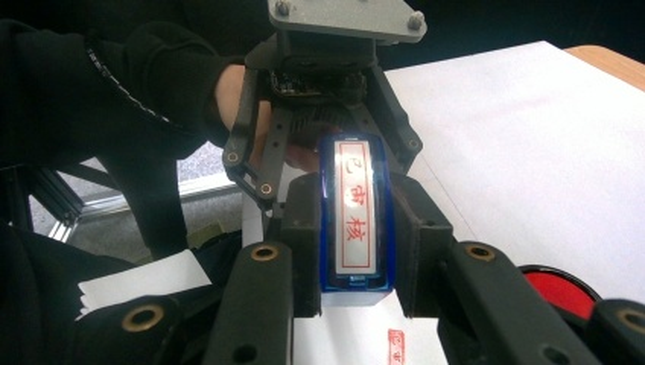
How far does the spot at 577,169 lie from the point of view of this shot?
32.4 centimetres
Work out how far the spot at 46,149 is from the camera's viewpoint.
28.8 centimetres
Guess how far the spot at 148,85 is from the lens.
26.2 centimetres
